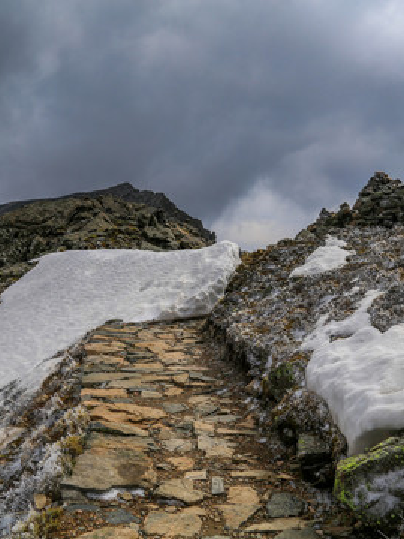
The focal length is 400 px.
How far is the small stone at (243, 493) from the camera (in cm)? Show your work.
Opposite edges: (227, 495), (259, 496)
True span ≈ 39.6 cm
Apparent span = √((259 - 227)² + (496 - 495)²) = 32 px
Depth = focal length × true span / apparent span = 400 × 39.6 / 32 = 495.0 cm
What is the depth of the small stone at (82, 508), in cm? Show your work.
Opposite edges: (65, 507), (99, 508)
True span ≈ 37.7 cm
Apparent span = √((99 - 65)² + (508 - 507)²) = 34 px
Depth = focal length × true span / apparent span = 400 × 37.7 / 34 = 443.5 cm
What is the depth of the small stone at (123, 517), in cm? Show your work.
Opposite edges: (103, 517), (140, 518)
True span ≈ 39.6 cm
Apparent span = √((140 - 103)² + (518 - 517)²) = 37 px
Depth = focal length × true span / apparent span = 400 × 39.6 / 37 = 428.1 cm
